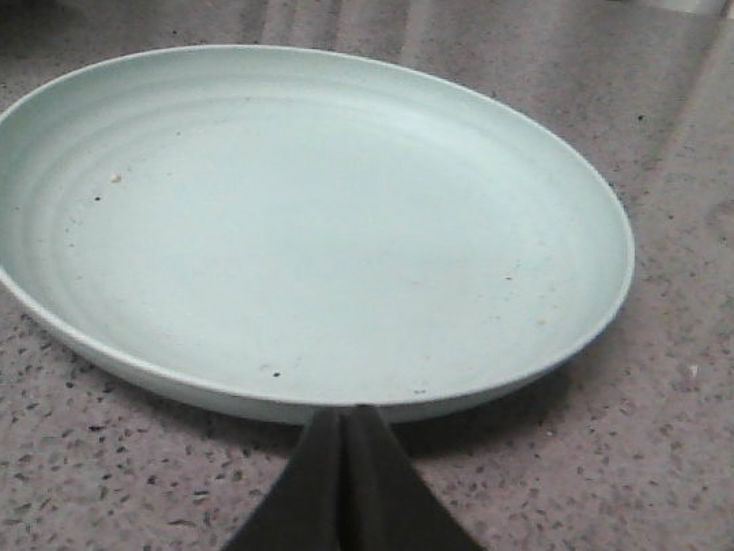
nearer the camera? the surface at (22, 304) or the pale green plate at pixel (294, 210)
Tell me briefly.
The surface at (22, 304) is closer to the camera.
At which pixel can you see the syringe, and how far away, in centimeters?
No syringe in view, so I can't say.
